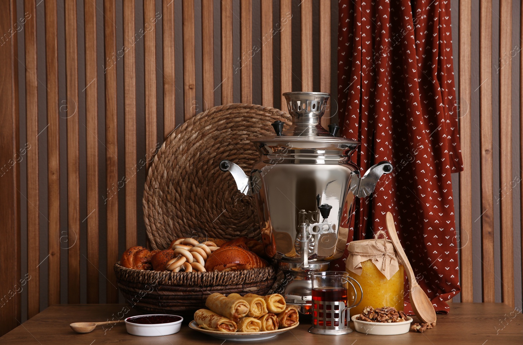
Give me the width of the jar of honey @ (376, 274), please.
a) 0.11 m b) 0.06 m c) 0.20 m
a)
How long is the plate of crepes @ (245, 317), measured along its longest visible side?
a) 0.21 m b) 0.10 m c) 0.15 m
a)
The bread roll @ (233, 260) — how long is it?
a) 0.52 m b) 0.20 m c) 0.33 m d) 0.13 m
d)
